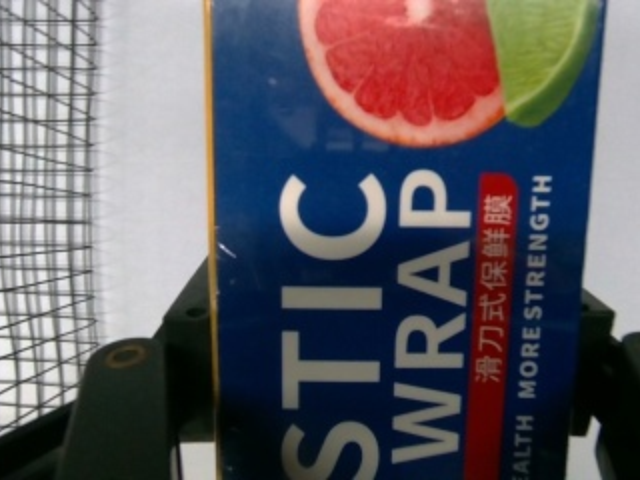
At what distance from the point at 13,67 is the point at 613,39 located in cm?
31.2

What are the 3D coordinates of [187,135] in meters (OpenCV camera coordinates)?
(-0.070, -0.055, 0.230)

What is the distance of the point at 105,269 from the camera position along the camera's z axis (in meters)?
0.239

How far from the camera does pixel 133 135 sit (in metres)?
0.232

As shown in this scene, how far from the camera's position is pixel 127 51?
229 millimetres

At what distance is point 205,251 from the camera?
0.233 metres

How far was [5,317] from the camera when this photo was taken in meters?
0.246

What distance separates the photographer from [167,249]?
236mm

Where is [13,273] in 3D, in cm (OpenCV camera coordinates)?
(-17.0, 1.8, 24.4)

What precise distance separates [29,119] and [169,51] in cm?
8.5

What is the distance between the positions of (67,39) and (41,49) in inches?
0.61

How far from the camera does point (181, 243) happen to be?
23.5 centimetres

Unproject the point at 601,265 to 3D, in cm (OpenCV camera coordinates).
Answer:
(14.7, 1.3, 22.2)

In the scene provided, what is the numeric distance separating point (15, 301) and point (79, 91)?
12.1 centimetres

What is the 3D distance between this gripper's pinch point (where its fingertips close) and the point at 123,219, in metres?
0.172

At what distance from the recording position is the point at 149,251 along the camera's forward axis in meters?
0.236

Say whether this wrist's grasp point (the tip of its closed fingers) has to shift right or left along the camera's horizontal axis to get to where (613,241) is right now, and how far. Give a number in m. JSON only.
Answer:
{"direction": "right", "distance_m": 0.141}

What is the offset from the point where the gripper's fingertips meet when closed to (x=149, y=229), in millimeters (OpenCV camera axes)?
(-103, -12, 123)

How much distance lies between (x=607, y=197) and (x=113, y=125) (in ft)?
0.858

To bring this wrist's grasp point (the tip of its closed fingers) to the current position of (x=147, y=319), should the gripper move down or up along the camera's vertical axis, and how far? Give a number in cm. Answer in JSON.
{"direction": "down", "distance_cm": 3.7}

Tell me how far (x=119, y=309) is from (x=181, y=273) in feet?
0.134

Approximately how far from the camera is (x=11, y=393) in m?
0.249
